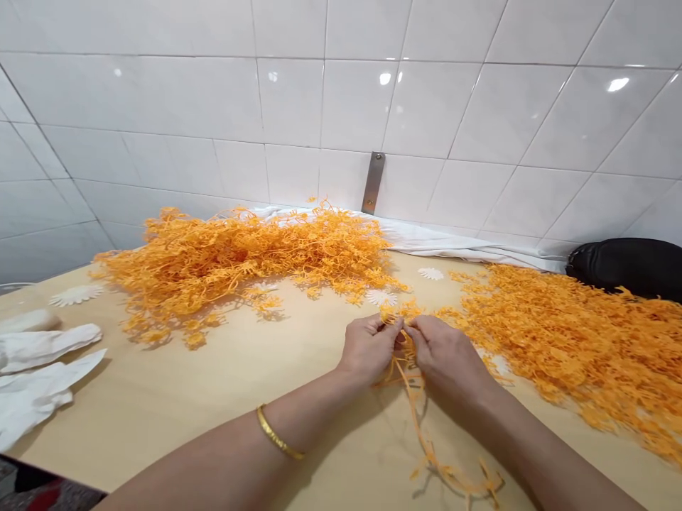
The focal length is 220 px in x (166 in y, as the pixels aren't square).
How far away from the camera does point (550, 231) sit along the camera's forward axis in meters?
0.54

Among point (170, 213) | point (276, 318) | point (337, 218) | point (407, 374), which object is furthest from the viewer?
point (170, 213)

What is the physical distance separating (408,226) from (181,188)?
712mm

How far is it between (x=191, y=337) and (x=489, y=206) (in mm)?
683

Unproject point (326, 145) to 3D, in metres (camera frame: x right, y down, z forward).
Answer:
(-0.035, -0.353, 0.541)

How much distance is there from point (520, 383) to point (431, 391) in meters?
0.13

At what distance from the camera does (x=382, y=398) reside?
0.25m

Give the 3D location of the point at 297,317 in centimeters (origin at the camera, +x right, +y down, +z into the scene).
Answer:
(-6.7, 12.9, 34.9)

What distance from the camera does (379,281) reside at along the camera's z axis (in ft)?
1.38

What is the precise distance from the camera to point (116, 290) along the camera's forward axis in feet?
1.25

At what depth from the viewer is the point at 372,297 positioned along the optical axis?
0.41 meters

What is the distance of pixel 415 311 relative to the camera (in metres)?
0.35

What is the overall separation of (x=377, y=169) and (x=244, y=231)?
0.36 m

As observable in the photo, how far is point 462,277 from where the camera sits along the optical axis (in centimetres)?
50.1

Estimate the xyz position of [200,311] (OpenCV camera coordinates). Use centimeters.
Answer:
(-21.6, 11.5, 35.1)

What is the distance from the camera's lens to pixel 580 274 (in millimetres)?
486

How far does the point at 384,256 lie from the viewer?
527 mm

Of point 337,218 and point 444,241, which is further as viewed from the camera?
point 444,241

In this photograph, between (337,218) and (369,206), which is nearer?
(337,218)

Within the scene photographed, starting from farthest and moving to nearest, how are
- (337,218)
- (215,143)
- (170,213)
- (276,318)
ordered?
(215,143) > (170,213) > (337,218) > (276,318)

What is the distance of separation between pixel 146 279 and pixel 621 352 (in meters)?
0.71

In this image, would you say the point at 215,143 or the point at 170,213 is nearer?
the point at 170,213

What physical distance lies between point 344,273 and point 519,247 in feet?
1.57
